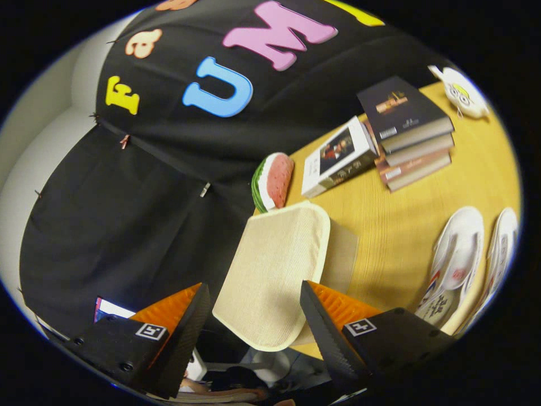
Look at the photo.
Comparing how far the spot at pixel x=101, y=192 and the books at x=399, y=132 are from the camera, the farther is the spot at pixel x=101, y=192.
The spot at pixel x=196, y=267 has a depth from the camera of 1057mm.
The image puts the spot at pixel x=267, y=303 at a depth of 235mm.
Seen from the camera, the spot at pixel x=176, y=161 lies at a depth of 1136mm.
